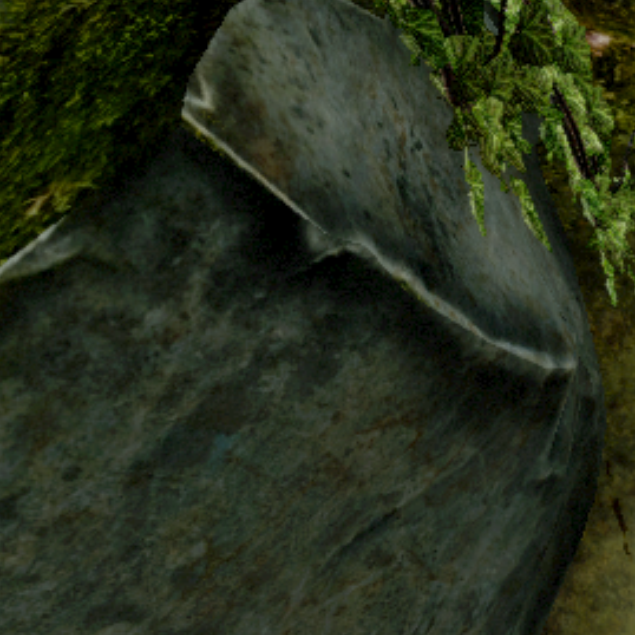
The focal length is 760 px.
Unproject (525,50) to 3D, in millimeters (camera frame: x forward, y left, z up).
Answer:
(1601, -467, 600)

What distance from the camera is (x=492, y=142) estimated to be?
145 cm

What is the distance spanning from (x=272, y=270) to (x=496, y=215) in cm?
75

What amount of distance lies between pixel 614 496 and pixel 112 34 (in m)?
2.11

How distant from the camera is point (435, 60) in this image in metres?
1.17

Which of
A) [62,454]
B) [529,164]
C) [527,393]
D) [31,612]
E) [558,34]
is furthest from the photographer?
[529,164]

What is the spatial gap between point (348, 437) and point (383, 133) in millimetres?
499

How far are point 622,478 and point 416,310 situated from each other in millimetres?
1641

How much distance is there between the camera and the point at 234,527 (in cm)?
120

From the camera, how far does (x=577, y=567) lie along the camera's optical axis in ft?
8.04

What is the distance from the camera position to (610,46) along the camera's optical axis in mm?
3397

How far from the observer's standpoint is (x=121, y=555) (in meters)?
1.12

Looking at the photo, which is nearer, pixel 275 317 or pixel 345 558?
pixel 275 317

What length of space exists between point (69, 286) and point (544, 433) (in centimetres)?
107

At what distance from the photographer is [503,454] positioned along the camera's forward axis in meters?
1.52

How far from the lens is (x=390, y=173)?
121 centimetres

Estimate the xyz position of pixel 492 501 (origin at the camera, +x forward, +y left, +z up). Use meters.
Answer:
(1.58, -0.36, -0.36)

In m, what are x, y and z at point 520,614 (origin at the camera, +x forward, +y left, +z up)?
(1.99, -0.52, -0.73)

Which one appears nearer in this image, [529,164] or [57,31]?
[57,31]

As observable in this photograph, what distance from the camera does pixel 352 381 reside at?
1163 millimetres

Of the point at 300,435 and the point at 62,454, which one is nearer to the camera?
the point at 62,454

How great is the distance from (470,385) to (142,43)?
0.77 metres

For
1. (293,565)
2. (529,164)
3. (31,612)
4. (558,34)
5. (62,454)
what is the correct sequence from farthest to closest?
(529,164)
(558,34)
(293,565)
(31,612)
(62,454)
